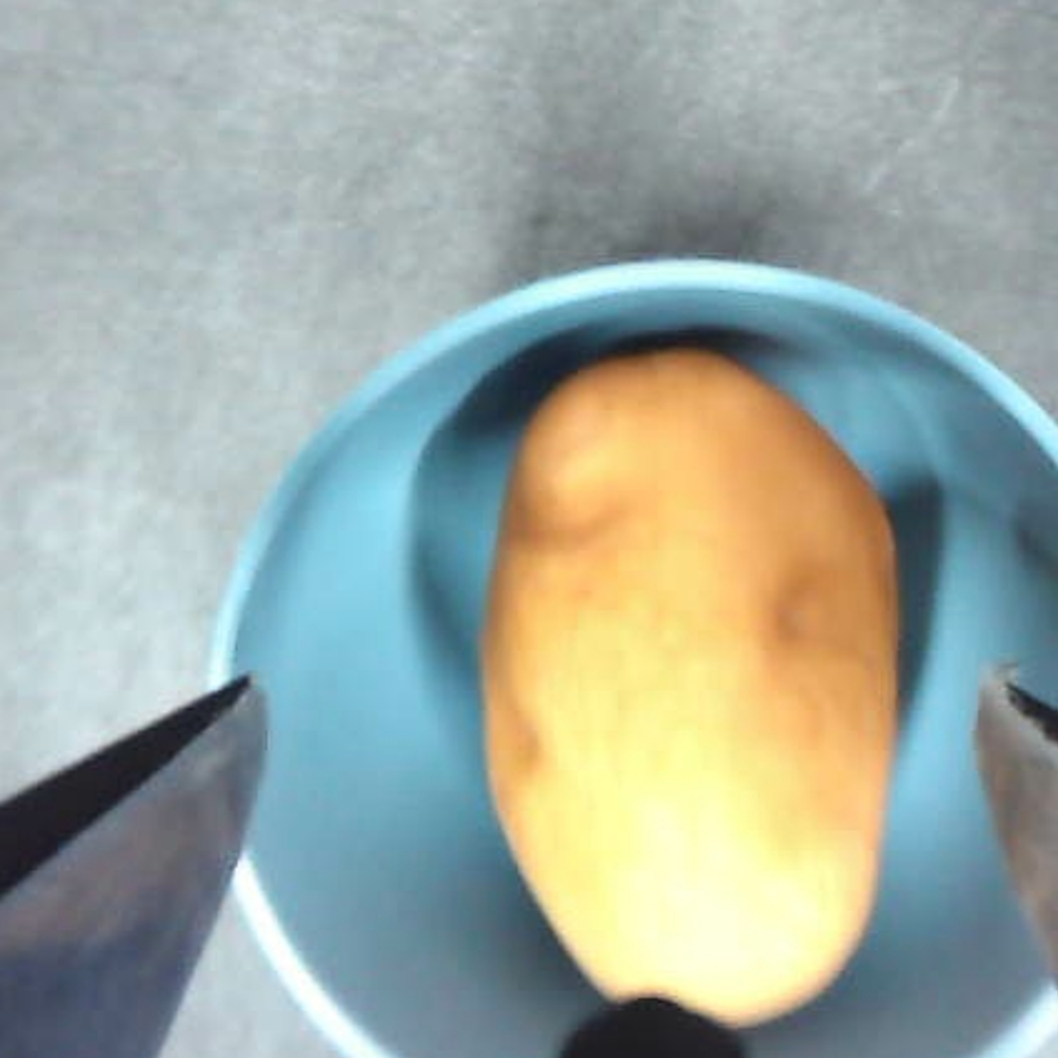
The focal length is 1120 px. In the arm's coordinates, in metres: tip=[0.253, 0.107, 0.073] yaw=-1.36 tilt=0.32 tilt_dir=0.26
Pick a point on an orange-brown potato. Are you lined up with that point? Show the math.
Orange-brown potato: pixel (689, 676)
Spot straight below the gripper: (637, 702)
Gap right in the image: about 0.006 m
Gap up in the image: about 0.003 m
Image right, in the arm's axes = (cos(yaw), sin(yaw)) = (cos(-1.36), sin(-1.36)) = (0.209, -0.978)
Image up, in the arm's axes = (-sin(yaw), cos(yaw)) = (0.978, 0.209)
Move = gap right * image right + gap up * image up = 0.006 * (0.209, -0.978) + 0.003 * (0.978, 0.209) = (0.004, -0.005) m
New position = tip + move = (0.253, 0.107) + (0.004, -0.005) = (0.257, 0.102) m
Distance to move = sqrt(0.004^2 + (-0.005)^2) = 0.006 m
Lined up (within 0.02 m)? 0.006 < 0.02, so yes
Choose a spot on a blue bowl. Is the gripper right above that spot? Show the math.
Blue bowl: pixel (331, 714)
Spot straight below the gripper: (637, 702)
Gap right in the image: about -0.044 m
Gap up in the image: about -0.010 m
Image right, in the arm's axes = (cos(yaw), sin(yaw)) = (cos(-1.36), sin(-1.36)) = (0.209, -0.978)
Image up, in the arm's axes = (-sin(yaw), cos(yaw)) = (0.978, 0.209)
Move = gap right * image right + gap up * image up = -0.044 * (0.209, -0.978) + (-0.010) * (0.978, 0.209) = (-0.019, 0.041) m
New position = tip + move = (0.253, 0.107) + (-0.019, 0.041) = (0.234, 0.148) m
Distance to move = sqrt((-0.019)^2 + 0.041^2) = 0.045 m
Lined up (within 0.02 m)? 0.045 >= 0.02, so no
